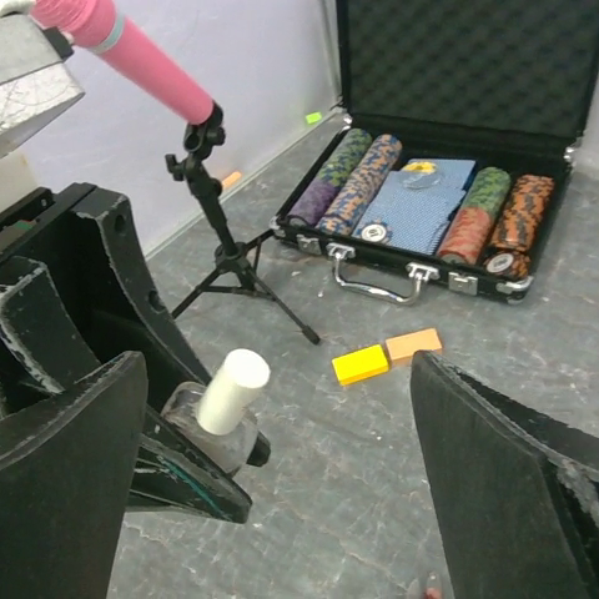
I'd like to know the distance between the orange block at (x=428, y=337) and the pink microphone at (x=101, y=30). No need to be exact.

381 millimeters

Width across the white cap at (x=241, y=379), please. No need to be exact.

14 millimeters

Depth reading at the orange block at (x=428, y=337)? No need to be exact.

530 millimeters

